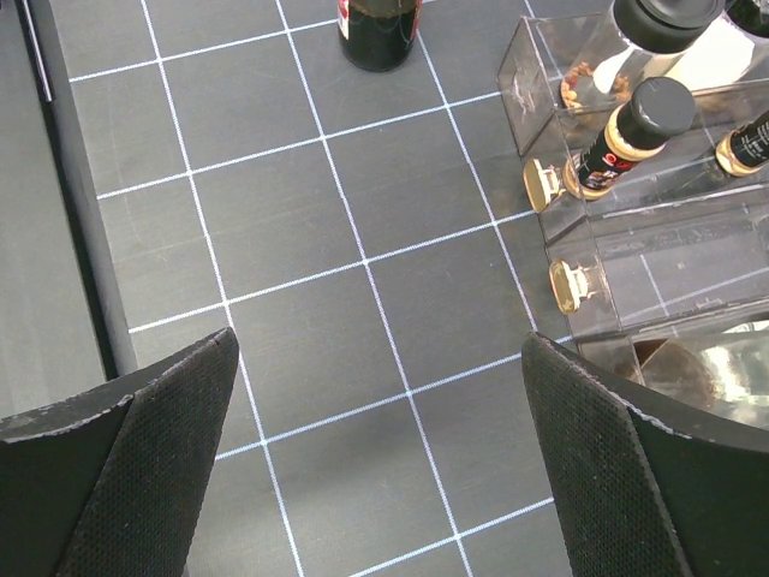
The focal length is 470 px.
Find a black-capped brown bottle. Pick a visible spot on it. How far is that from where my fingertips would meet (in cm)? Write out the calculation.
Where the fingertips would meet: pixel (377, 345), depth: about 14.9 cm
Black-capped brown bottle: pixel (377, 29), depth: about 35.0 cm
Forward = object depth - fingertip depth = 35.0 - 14.9 = 20.1 cm
Right of the fingertips: about -0.4 cm
Down from the fingertips: about -21.2 cm
Straight-line distance = sqrt(forward^2 + right^2 + down^2) = sqrt(20.1^2 + (-0.4)^2 + (-21.2)^2) = 29.2 cm
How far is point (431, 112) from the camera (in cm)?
39.4
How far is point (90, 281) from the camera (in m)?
0.346
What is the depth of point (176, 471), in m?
0.107
